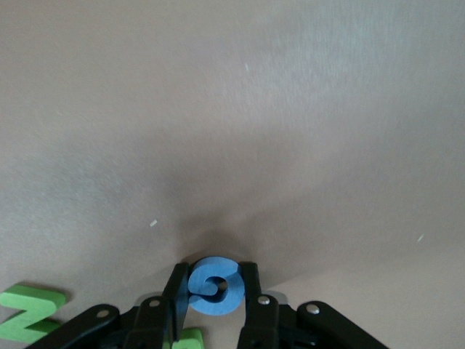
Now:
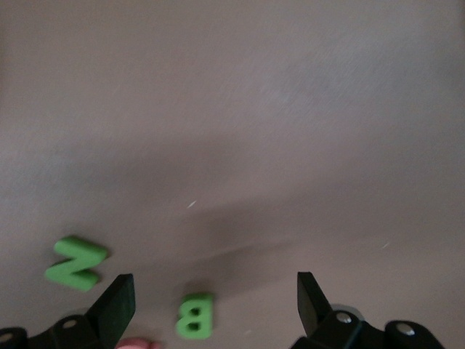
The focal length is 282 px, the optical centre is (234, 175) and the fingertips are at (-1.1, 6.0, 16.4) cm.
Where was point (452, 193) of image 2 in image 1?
out of view
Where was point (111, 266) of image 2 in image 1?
[74, 311]
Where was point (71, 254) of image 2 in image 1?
[21, 306]
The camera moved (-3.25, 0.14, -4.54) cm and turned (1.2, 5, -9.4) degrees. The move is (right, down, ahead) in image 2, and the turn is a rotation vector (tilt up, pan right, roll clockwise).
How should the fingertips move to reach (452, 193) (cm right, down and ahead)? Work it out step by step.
Same point in image 1: out of view, so can't triangulate
Depth: about 20.5 cm
Right of the camera: about 16.1 cm
Down from the camera: about 1.3 cm
Offset = (right, down, depth) - fingertips = (16.1, 1.3, 20.5) - (-1.1, 6.0, 16.4) = (17.2, -4.7, 4.1) cm
Would the fingertips close on that exact spot? no
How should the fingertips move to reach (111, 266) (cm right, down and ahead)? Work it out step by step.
Same point in image 1: (74, 311)
Lens distortion: small
With the camera's turn undone = (74, 311) rotated by (-1.2, -5, 9.4) degrees = (15, 295)
Shift in x = 15 - 111 = -96 px
Pixels from centre = 15 - 234 = -219 px
Depth = (focal length * move right - pixels from centre * move ahead) / shift = (282 * (-3.25) - (-219) * (-4.54)) / (-96) = (-916.5 - 994.26) / (-96) = -1910.76 / (-96) = 19.9 cm
Right of the camera = (x - centre x) * depth / focal length = (111 - 234) * 19.9 / 282 = -8.7 cm
Down from the camera = (y - centre y) * depth / focal length = (266 - 175) * 19.9 / 282 = 6.4 cm
Offset = (right, down, depth) - fingertips = (-8.7, 6.4, 19.9) - (-1.1, 6.0, 16.4) = (-7.6, 0.4, 3.5) cm
Would the fingertips close on that exact spot? no
